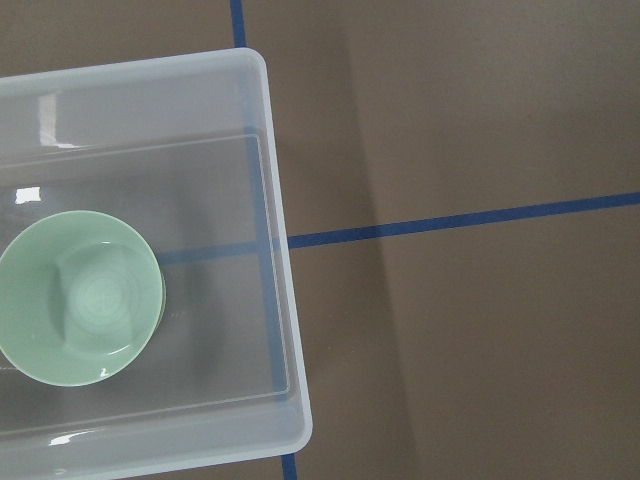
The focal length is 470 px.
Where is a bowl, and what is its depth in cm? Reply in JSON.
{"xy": [79, 297], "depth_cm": 36.6}
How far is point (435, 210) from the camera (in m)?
0.382
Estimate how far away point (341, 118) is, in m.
0.391
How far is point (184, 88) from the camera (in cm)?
31.6
